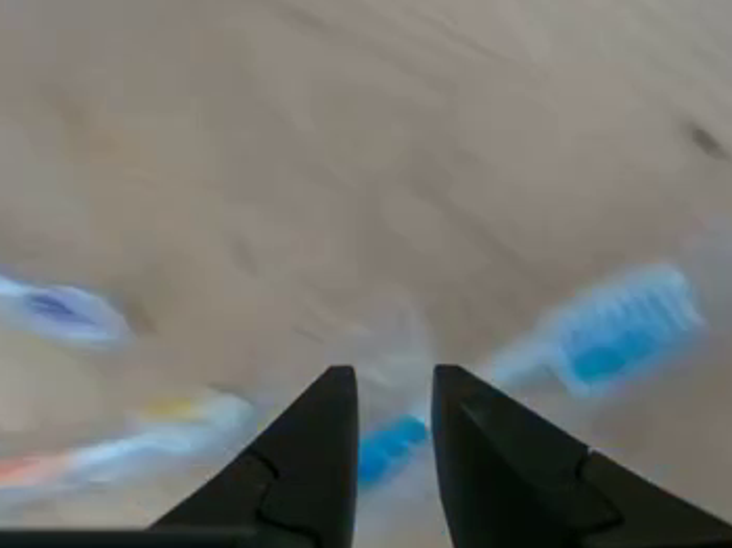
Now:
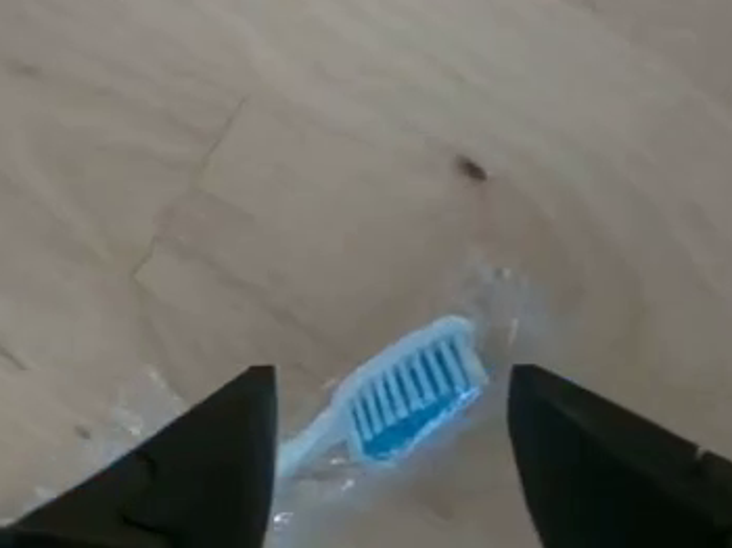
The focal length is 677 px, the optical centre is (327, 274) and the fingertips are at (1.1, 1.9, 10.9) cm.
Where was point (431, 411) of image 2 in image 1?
[642, 341]
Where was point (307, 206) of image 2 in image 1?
[540, 155]
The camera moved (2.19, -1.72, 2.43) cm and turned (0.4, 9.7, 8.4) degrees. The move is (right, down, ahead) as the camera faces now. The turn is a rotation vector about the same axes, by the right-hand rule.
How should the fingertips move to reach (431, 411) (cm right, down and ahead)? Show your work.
In image 1: (642, 341)
Lens distortion: small
With the camera's turn undone = (642, 341) rotated by (-0.4, -9.7, -8.4) degrees = (518, 306)
Parallax in y = 306 - 411 = -105 px
Pixels from centre = 306 - 274 = 32 px
Depth = (focal length * move down - pixels from centre * move ahead) / parallax = (677 * (-1.72) - 32 * 2.43) / (-105) = (-1164.44 - 77.76) / (-105) = -1242.2 / (-105) = 11.8 cm
Right of the camera = (x - centre x) * depth / focal length = (431 - 327) * 11.8 / 677 = 1.8 cm
Down from the camera = (y - centre y) * depth / focal length = (411 - 274) * 11.8 / 677 = 2.4 cm
Offset = (right, down, depth) - fingertips = (1.8, 2.4, 11.8) - (1.1, 1.9, 10.9) = (0.7, 0.5, 0.9) cm
Between the fingers? maybe
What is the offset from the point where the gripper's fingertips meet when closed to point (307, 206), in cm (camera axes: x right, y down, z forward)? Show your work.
In image 1: (540, 155)
Lens distortion: small
With the camera's turn undone = (540, 155) rotated by (-0.4, -9.7, -8.4) degrees = (401, 143)
Parallax in x = 401 - 307 = 94 px
Pixels from centre = 401 - 327 = 74 px
Depth = (focal length * move right - pixels from centre * move ahead) / parallax = (677 * 2.19 - 74 * 2.43) / 94 = (1482.63 - 179.82) / 94 = 1302.81 / 94 = 13.9 cm
Right of the camera = (x - centre x) * depth / focal length = (307 - 327) * 13.9 / 677 = -0.4 cm
Down from the camera = (y - centre y) * depth / focal length = (206 - 274) * 13.9 / 677 = -1.4 cm
Offset = (right, down, depth) - fingertips = (-0.4, -1.4, 13.9) - (1.1, 1.9, 10.9) = (-1.5, -3.3, 3.0) cm
Between the fingers? no
